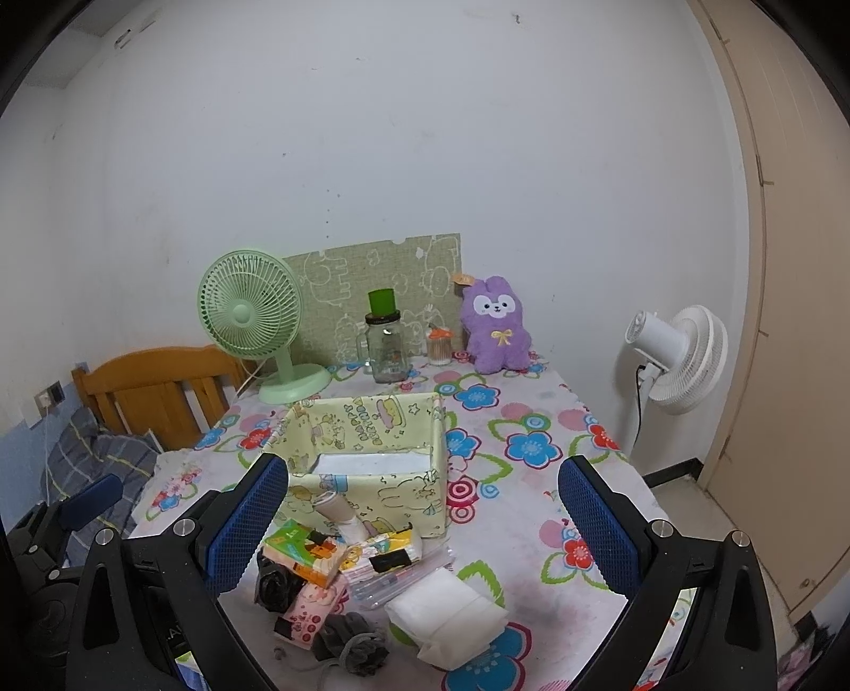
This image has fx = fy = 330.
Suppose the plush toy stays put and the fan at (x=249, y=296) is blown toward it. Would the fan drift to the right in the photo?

Yes

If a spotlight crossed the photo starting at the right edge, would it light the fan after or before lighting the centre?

After

